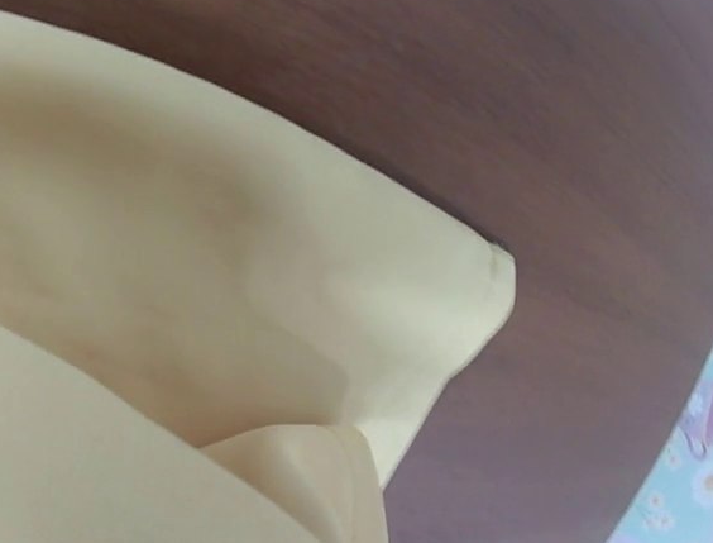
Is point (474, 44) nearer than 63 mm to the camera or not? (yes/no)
No
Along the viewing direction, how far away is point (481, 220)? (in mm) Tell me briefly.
In camera coordinates, point (481, 220) has a depth of 175 mm.
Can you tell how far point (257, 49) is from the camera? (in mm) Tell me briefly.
The distance between the lens and point (257, 49) is 124 mm.
